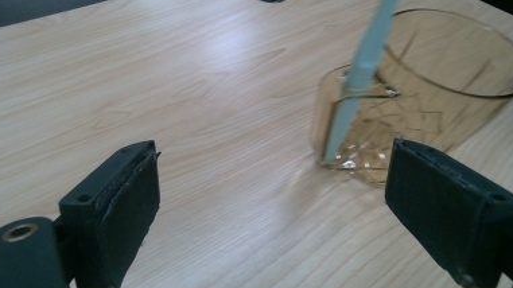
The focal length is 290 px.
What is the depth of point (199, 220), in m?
0.196
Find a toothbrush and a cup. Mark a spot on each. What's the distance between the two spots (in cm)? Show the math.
Toothbrush: pixel (368, 51), depth ≈ 13.5 cm
Cup: pixel (455, 63), depth ≈ 19.0 cm
Difference across the image ≈ 8.2 cm
Depth difference = 19.0 - 13.5 = 5.5 cm
Straight-line distance = sqrt(difference across the image^2 + depth difference^2) = sqrt(8.2^2 + 5.5^2) = 9.9 cm
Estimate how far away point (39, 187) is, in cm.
20.4
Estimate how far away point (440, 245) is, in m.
0.076
